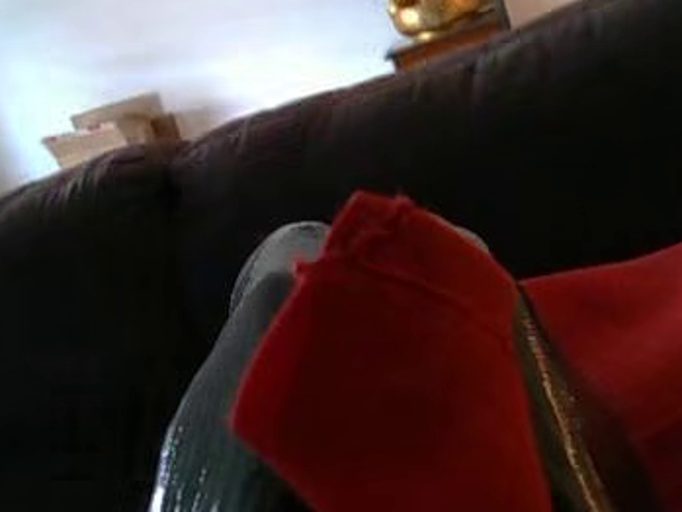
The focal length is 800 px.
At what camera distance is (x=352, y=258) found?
0.065 m

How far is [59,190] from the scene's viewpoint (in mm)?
681

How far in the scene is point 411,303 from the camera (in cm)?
6.6

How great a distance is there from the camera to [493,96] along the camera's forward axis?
54.1 centimetres

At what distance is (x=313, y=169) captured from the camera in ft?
1.913

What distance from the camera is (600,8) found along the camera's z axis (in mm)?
539

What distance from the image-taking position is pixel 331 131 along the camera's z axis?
0.585m
